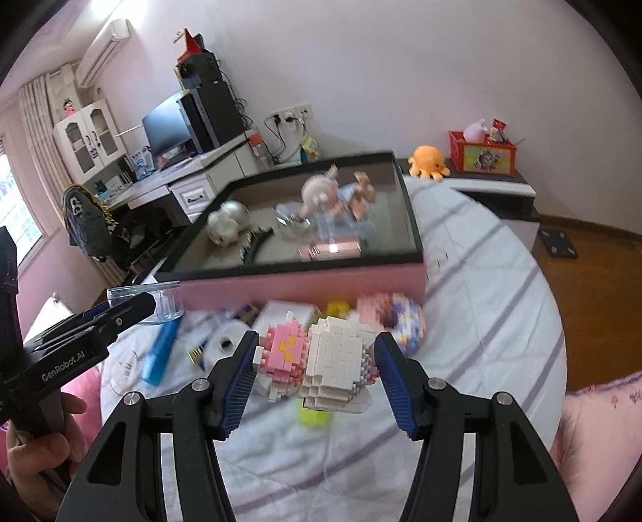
Give the depth of the point at (x=214, y=316) relative to the camera.
25.0 centimeters

How far back from the lens is the pink box at (x=305, y=285)?
20.1 centimeters

Which of the orange plush at (x=427, y=161) and the rose-coloured case at (x=329, y=249) is the camera farther from?
the orange plush

